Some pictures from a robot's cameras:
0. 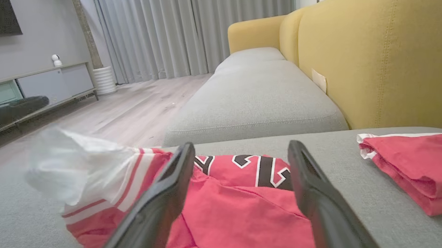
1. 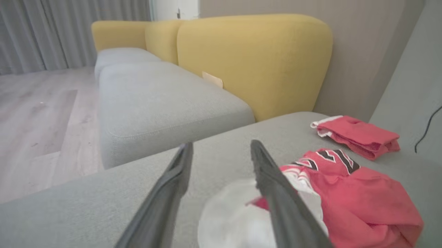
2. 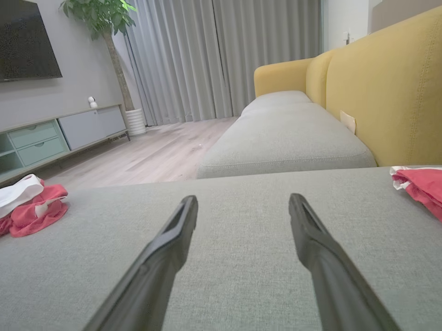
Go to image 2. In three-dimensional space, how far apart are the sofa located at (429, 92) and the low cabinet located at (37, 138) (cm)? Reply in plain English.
That's roughly 260.7 centimetres.
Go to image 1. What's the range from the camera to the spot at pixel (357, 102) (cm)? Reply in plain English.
I'd estimate 68.3 centimetres.
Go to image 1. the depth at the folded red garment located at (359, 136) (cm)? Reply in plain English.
Roughly 36.8 centimetres.
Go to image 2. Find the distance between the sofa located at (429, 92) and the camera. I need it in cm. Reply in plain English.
It's about 46.0 centimetres away.
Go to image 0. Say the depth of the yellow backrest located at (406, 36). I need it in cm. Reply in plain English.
Looks like 45.6 centimetres.
